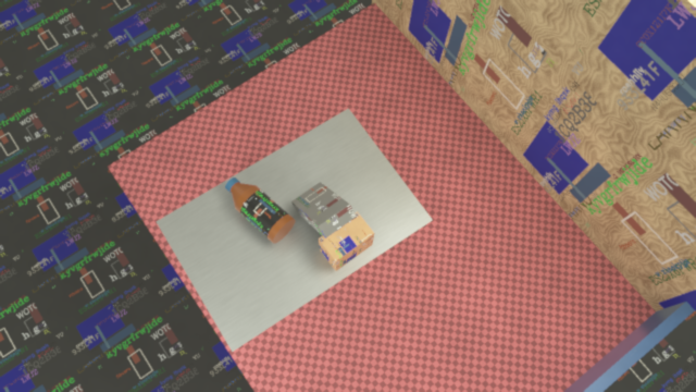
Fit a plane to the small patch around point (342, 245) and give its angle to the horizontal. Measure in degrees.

0

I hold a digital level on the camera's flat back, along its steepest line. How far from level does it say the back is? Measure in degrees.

20

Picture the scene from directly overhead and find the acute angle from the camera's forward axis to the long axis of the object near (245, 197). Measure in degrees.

50

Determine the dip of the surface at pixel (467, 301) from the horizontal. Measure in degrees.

0

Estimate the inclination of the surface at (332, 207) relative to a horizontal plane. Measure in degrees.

41

